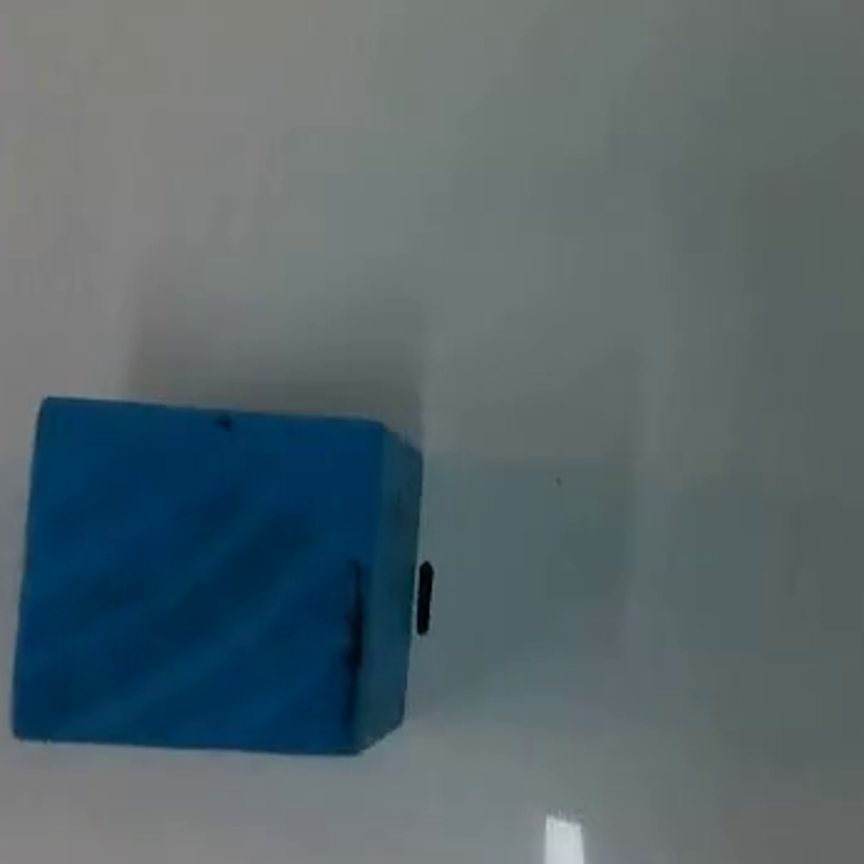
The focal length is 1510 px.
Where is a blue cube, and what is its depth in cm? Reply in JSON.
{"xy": [222, 559], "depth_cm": 21.9}
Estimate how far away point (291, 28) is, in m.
0.278
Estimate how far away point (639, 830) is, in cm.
26.8
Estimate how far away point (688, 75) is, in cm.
27.9
